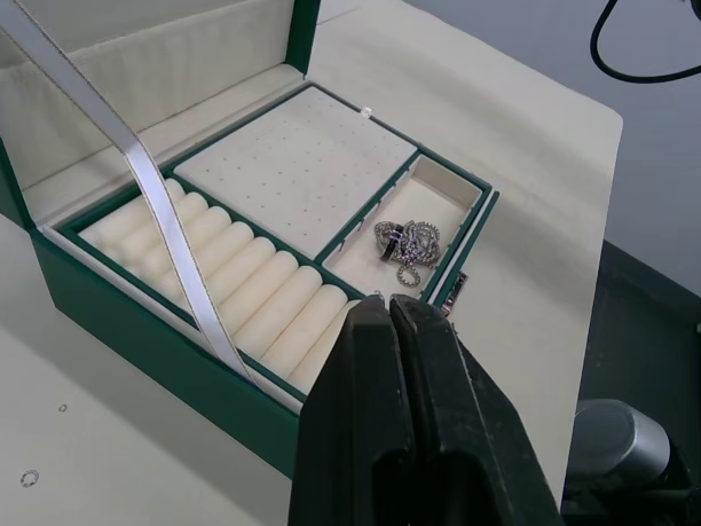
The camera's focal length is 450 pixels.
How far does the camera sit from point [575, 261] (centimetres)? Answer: 38.5 cm
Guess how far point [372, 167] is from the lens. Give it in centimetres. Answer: 29.7 cm
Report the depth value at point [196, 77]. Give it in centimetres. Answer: 27.3 cm
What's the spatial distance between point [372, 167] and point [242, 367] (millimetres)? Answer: 169 mm
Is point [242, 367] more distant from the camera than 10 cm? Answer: yes
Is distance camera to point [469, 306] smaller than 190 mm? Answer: no
